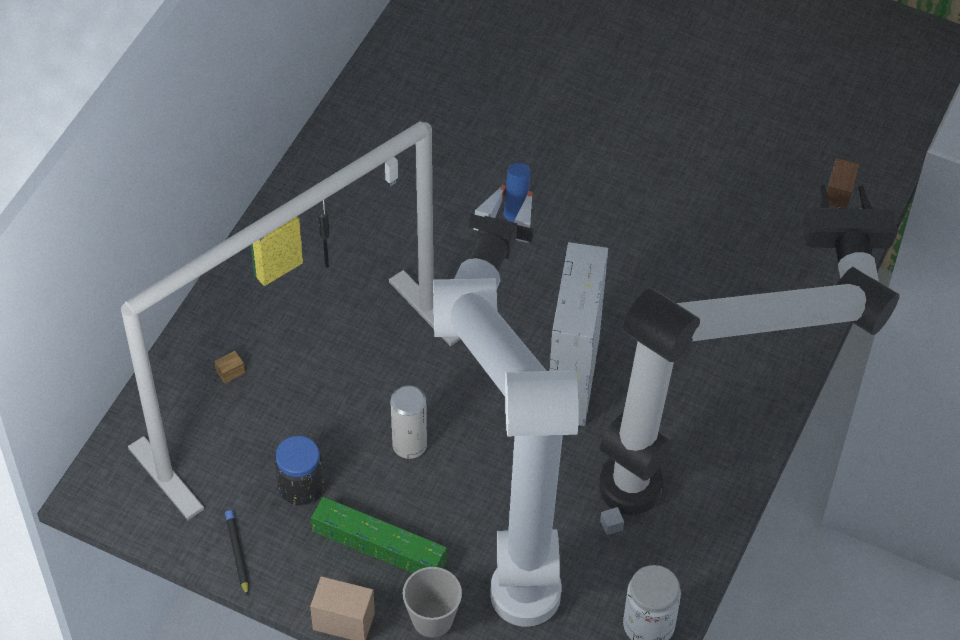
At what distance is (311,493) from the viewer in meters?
3.32

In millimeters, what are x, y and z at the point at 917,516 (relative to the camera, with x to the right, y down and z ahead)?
(796, 357, 4022)

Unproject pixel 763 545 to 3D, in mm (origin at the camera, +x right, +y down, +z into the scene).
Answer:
(535, 425, 4169)

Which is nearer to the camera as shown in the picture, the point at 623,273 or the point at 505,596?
the point at 505,596

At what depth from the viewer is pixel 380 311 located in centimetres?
355.0

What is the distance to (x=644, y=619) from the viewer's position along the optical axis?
314.9 centimetres

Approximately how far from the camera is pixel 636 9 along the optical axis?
12.865ft

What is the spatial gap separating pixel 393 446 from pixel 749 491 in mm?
548

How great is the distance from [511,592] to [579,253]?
51.6 cm

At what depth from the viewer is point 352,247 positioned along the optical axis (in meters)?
3.62

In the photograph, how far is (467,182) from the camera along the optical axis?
12.137ft

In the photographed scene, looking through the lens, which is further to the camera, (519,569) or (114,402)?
(114,402)

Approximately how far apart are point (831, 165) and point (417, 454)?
0.90m

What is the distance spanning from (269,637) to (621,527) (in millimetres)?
982

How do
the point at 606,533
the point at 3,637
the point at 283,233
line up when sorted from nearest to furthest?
the point at 283,233
the point at 606,533
the point at 3,637

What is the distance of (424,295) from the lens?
137.79 inches

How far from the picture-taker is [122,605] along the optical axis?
3835 millimetres
